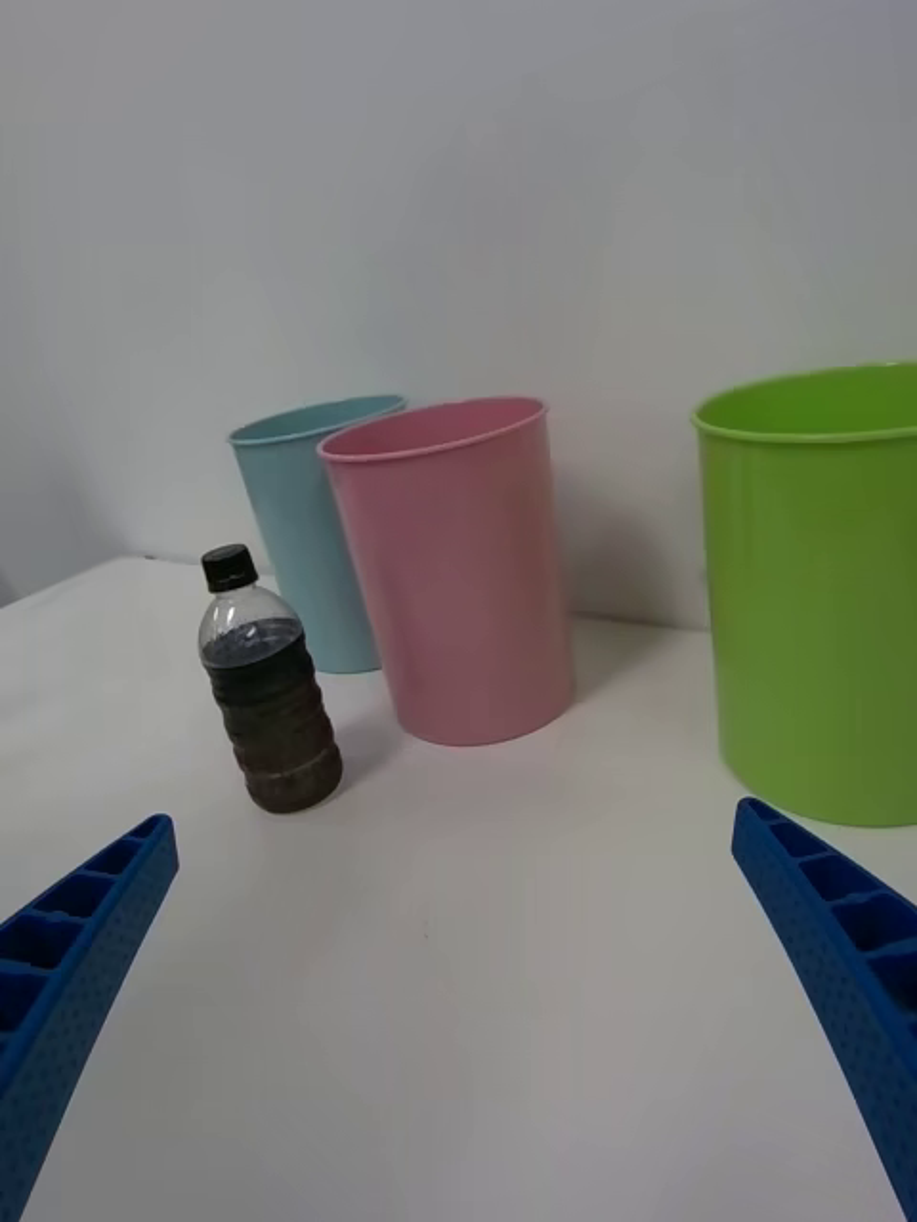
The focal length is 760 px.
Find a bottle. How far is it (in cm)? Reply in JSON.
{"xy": [256, 659], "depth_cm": 46.7}
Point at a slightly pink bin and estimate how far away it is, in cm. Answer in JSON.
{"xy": [453, 541], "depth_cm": 48.1}
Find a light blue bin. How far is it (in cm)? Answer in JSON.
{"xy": [295, 506], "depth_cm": 62.2}
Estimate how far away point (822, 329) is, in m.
0.49
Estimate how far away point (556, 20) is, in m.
0.51
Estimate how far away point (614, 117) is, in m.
0.51
